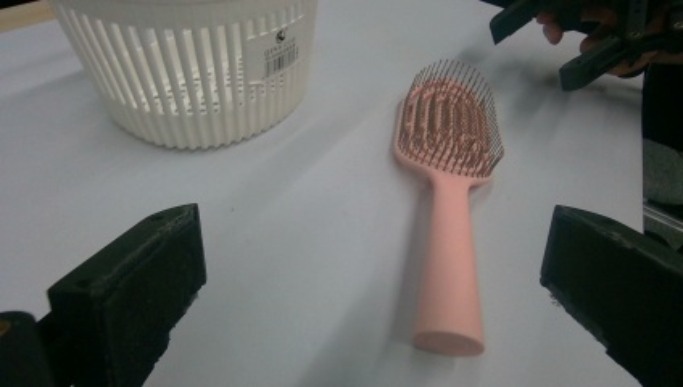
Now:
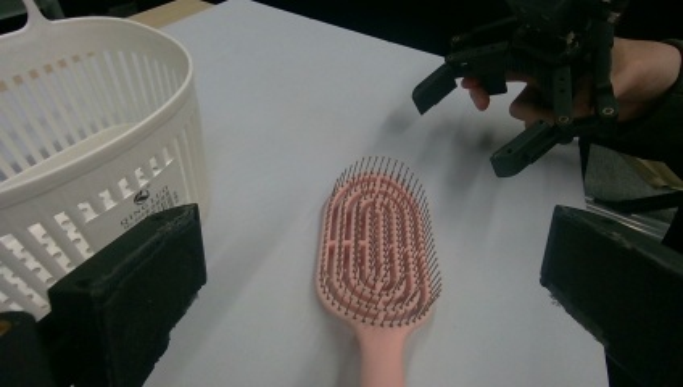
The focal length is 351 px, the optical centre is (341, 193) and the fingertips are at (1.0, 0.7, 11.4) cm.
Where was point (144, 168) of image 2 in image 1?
[287, 11]
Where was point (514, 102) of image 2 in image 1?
[585, 39]
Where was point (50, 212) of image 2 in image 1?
[217, 22]
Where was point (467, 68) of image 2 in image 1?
[546, 1]
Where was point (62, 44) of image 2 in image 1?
out of view
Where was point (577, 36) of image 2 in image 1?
out of view
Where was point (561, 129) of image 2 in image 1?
[630, 44]
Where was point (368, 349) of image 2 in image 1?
[439, 185]
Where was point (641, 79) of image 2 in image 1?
out of view
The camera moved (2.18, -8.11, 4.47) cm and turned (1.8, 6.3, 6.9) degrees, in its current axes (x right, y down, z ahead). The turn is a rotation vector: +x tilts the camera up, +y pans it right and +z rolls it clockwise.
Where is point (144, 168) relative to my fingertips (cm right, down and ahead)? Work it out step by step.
In image 1: (287, 11)
Lens distortion: small
Corrected for the turn = (287, 11) rotated by (-1.8, -6.3, -6.9) degrees = (227, 30)
Disparity in y = 30 - 168 = -138 px
Pixels from centre = 30 - 193 = -163 px
Depth = (focal length × move down - pixels from centre × move ahead) / disparity = (351 × (-8.11) - (-163) × 4.47) / (-138) = (-2846.61 - (-728.61)) / (-138) = -2118 / (-138) = 15.3 cm
Right of the camera = (x - centre x) × depth / focal length = (144 - 341) × 15.3 / 351 = -8.6 cm
Down from the camera = (y - centre y) × depth / focal length = (168 - 193) × 15.3 / 351 = -1.1 cm
From the fingertips = (right, down, depth) - fingertips = (-8.6, -1.1, 15.3) - (1.0, 0.7, 11.4) = (-9.6, -1.8, 3.9) cm
If I closed now, would that point be between the fingertips? no
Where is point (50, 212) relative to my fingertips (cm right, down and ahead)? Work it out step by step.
In image 1: (217, 22)
Lens distortion: small
Corrected for the turn = (217, 22) rotated by (-1.8, -6.3, -6.9) degrees = (154, 46)
Disparity in y = 46 - 212 = -166 px
Pixels from centre = 46 - 193 = -147 px
Depth = (focal length × move down - pixels from centre × move ahead) / disparity = (351 × (-8.11) - (-147) × 4.47) / (-166) = (-2846.61 - (-657.09)) / (-166) = -2189.52 / (-166) = 13.2 cm
Right of the camera ≈ -11.1 cm
Down from the camera ≈ 0.7 cm
From the fingertips = (right, down, depth) - fingertips = (-11.1, 0.7, 13.2) - (1.0, 0.7, 11.4) = (-12.1, 0.0, 1.8) cm
If I closed now, would that point be between the fingertips? no
